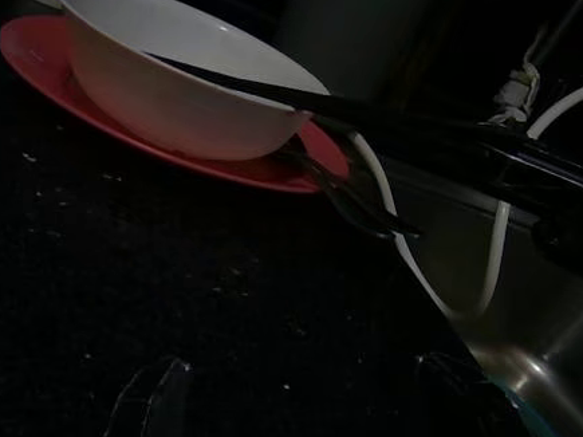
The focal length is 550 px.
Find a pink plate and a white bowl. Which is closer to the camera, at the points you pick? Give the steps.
Pink plate: pixel (34, 40), depth ≈ 30.1 cm
White bowl: pixel (168, 114), depth ≈ 25.8 cm
Comparison: 25.8 < 30.1
Answer: white bowl
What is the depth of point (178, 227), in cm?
24.1
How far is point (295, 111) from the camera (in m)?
0.273
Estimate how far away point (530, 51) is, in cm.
57.6
